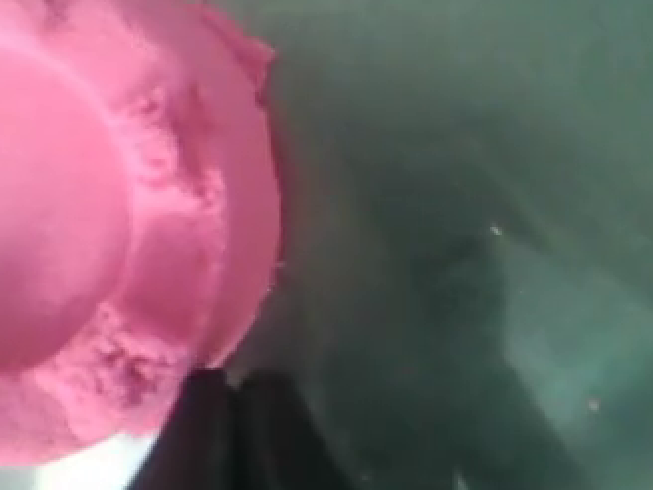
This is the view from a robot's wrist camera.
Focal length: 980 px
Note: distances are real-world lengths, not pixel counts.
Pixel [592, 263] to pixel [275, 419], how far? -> My estimate is 4.7 cm.
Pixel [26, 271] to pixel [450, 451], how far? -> My estimate is 5.8 cm.
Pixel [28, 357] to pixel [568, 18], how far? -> My estimate is 7.6 cm.
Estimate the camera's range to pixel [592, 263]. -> It's about 12.5 cm away.
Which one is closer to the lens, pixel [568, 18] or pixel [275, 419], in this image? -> Pixel [275, 419], it seems.
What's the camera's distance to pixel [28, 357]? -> Around 10.9 cm.
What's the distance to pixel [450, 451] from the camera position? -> The camera is 12.8 cm from pixel [450, 451].
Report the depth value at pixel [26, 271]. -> Its depth is about 10.8 cm.
